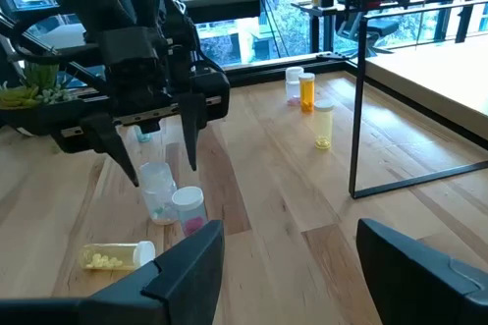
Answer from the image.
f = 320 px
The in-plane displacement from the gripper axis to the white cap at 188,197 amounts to 7.7 centimetres left and 5.6 centimetres down.
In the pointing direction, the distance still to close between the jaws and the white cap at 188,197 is 15.0 centimetres.
